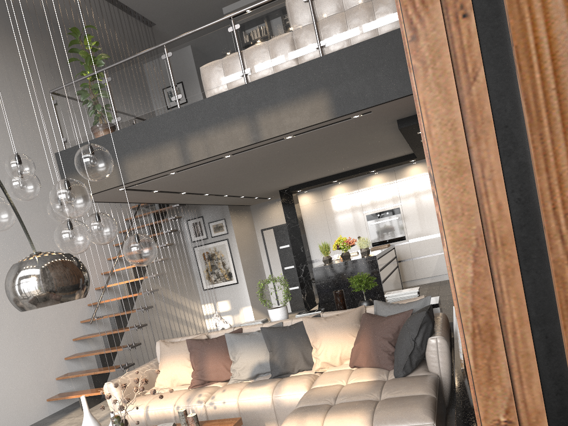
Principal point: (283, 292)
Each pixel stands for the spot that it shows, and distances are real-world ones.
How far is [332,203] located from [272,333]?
5650 millimetres

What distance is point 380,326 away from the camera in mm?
4016

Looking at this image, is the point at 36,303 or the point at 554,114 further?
the point at 36,303

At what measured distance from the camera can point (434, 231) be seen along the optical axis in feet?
30.0

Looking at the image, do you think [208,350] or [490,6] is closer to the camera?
[490,6]

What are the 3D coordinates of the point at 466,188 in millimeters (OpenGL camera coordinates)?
(216, 122, -575)

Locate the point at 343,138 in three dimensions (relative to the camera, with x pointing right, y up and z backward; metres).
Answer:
(0.72, 1.86, -5.89)

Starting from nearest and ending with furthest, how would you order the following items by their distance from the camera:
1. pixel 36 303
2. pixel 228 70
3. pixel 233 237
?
pixel 36 303 < pixel 228 70 < pixel 233 237

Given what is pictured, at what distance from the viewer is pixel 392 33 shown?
4.49m

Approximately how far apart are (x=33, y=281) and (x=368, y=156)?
674cm

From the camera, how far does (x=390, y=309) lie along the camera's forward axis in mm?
4237

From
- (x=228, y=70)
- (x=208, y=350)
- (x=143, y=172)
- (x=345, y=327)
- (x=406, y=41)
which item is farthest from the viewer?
(x=143, y=172)

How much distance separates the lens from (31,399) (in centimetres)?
637

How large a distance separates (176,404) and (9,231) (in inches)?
153

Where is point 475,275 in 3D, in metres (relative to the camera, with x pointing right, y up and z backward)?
(0.23, 0.02, -0.59)

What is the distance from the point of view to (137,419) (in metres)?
4.52

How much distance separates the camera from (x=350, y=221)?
9.62 meters

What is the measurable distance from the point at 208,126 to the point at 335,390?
3210mm

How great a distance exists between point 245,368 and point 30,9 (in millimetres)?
6874

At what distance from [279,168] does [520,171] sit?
265 inches

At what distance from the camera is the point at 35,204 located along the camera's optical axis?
7.01m

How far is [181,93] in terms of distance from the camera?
17.5 feet

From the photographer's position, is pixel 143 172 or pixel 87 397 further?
pixel 87 397
